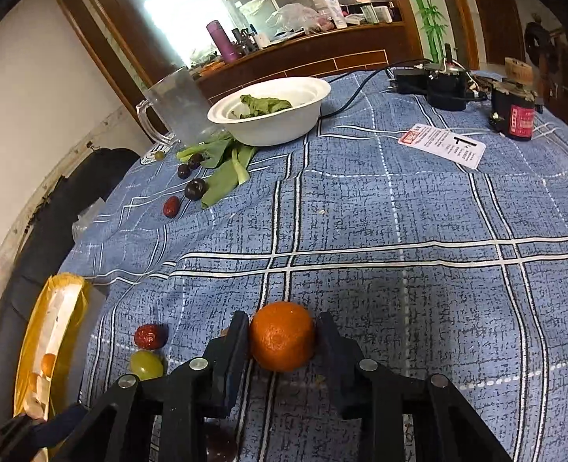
From the viewpoint of this shot, is the small orange seen at (282, 336) under 15 centimetres away?
Answer: Yep.
Straight-line distance, the point at (275, 445) to the paper card seen at (442, 144) (cm)?
Answer: Best guess: 27.0 centimetres.
The point at (410, 365) and the paper card seen at (442, 144): which one is nearer to the camera?
Answer: The point at (410, 365) is closest.
What depth would a depth sensor at the camera report for the point at (303, 241) (cm)?
Answer: About 17.0 centimetres from the camera.
is the camera less than 9 centimetres away from the point at (377, 211)
Answer: Nope.
I want to know how far the small orange seen at (282, 336) is from the point at (198, 429). Measure in cm.
Answer: Best guess: 6.1 centimetres.
